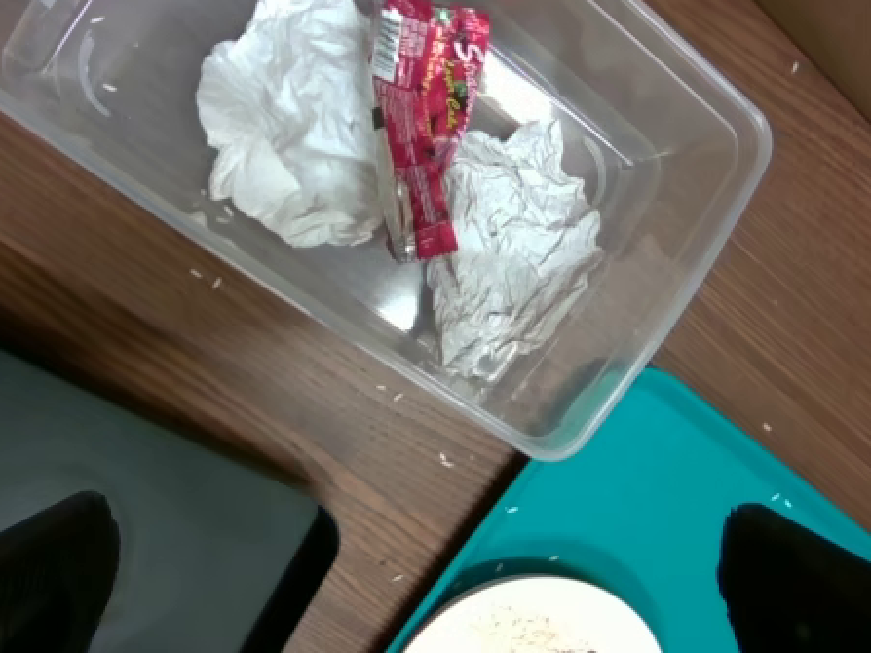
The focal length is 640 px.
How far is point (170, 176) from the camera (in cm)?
33.3
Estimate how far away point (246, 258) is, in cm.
28.0
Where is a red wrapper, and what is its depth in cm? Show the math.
Position in the image: (429, 49)
Endpoints: (397, 255), (435, 5)
Span in pixels = √((435 - 397)² + (255 - 5)²) = 253 px
Actual span ≈ 13.2 cm
Distance from the camera = focal length · actual span / span in pixels = 640 · 13.2 / 253 = 33.4 cm
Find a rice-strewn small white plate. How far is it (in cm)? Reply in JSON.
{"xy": [529, 614], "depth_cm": 39.0}
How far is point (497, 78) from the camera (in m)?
0.358
